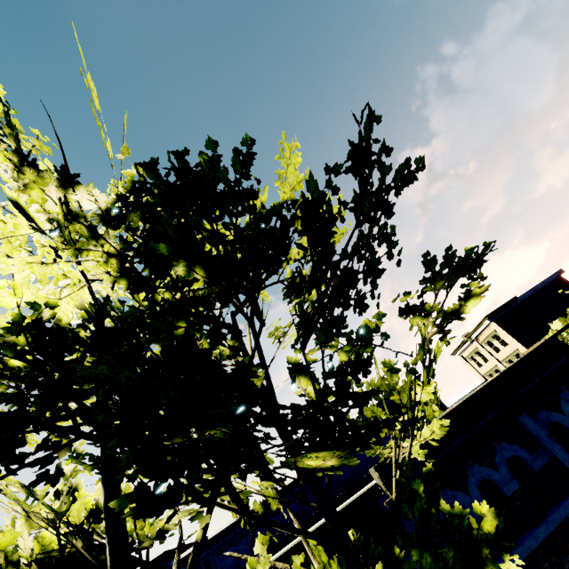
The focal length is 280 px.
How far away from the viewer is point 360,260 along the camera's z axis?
307cm

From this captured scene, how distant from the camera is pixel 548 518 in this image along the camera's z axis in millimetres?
6348

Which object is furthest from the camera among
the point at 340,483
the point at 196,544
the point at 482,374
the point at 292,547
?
the point at 482,374

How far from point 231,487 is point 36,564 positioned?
2898mm

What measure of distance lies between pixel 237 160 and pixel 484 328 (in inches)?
1696

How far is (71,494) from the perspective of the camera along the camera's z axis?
438 cm

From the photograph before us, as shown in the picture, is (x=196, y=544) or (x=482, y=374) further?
(x=482, y=374)

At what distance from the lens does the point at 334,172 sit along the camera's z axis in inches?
99.4

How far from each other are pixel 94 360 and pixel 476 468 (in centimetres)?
878

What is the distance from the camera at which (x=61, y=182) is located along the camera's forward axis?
3.78 metres

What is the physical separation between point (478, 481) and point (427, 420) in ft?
13.1

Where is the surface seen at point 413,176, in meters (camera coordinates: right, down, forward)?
(1.46, -1.22, 3.21)

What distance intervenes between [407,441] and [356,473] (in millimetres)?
14548

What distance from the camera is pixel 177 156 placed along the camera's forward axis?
10.5ft

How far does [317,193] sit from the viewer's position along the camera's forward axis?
2.48 m

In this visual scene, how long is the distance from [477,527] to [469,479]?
5705mm

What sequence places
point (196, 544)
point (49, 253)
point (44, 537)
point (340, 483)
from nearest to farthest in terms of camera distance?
point (196, 544) < point (49, 253) < point (44, 537) < point (340, 483)

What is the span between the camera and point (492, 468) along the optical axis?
702 centimetres

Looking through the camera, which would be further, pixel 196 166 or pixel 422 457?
pixel 422 457

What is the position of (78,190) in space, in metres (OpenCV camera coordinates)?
(-2.80, -1.28, 3.87)

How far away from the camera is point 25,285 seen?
3133mm

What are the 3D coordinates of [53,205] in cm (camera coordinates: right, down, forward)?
(-312, -106, 384)

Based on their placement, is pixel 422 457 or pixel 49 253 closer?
pixel 49 253
